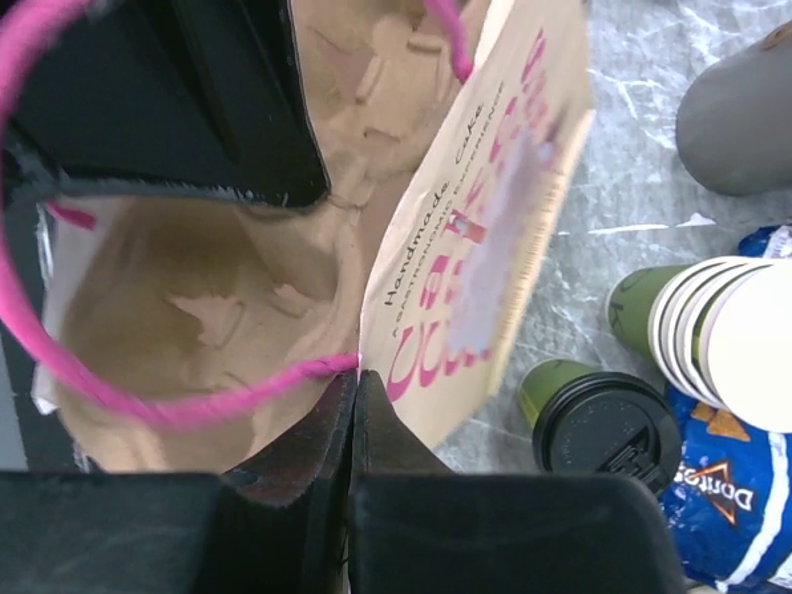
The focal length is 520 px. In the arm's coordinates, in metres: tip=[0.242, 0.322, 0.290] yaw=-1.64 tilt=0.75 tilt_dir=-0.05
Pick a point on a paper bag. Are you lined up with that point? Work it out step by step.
Paper bag: pixel (471, 226)
Going straight down, the gripper lands at: (377, 295)
Gap right in the picture ≈ 0.036 m
Gap up in the picture ≈ 0.045 m
Picture right, in the arm's axes = (cos(yaw), sin(yaw)) = (cos(-1.64), sin(-1.64)) = (-0.069, -0.998)
Picture up, in the arm's axes = (-sin(yaw), cos(yaw)) = (0.998, -0.069)
Move = gap right * picture right + gap up * picture up = 0.036 * (-0.069, -0.998) + 0.045 * (0.998, -0.069) = (0.042, -0.039) m
Target = tip + move = (0.242, 0.322) + (0.042, -0.039) = (0.284, 0.283) m
Length of the move = sqrt(0.042^2 + (-0.039)^2) = 0.057 m
Lined up (within 0.02 m)? 0.057 >= 0.02, so no
